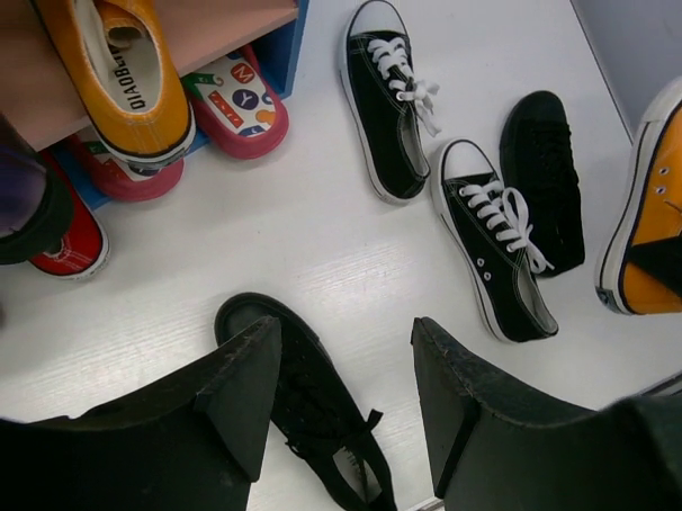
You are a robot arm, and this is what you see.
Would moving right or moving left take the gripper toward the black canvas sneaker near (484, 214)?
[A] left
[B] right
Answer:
[B] right
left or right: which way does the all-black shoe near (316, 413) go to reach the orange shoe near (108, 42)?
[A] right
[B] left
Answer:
[B] left
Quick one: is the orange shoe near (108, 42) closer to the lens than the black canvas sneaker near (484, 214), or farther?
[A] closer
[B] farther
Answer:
[A] closer
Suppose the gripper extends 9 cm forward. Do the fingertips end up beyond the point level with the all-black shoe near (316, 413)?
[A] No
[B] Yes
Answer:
[B] Yes
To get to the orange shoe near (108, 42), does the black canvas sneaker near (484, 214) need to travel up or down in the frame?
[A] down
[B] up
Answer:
[B] up
